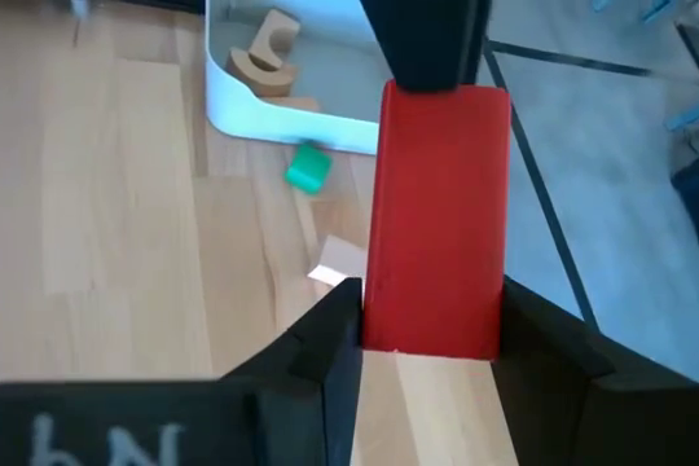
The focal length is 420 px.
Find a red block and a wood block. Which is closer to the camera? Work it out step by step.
Red block: at (436, 233), depth ~ 9.0 cm
Wood block: at (269, 83), depth ~ 34.9 cm
Depths: 9.0 < 34.9
Closer: red block
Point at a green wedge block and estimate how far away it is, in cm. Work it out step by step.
Pixel: (307, 172)
Endpoints: (300, 188), (318, 150)
Size in the image = sqrt((318 - 300)**2 + (188 - 150)**2) = 42 px
Actual size ~ 3.7 cm
Depth = focal length * actual size / size in the image = 420 * 3.7 / 42 = 37.0 cm
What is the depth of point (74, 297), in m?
0.267
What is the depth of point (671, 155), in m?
2.465
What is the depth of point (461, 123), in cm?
9.3
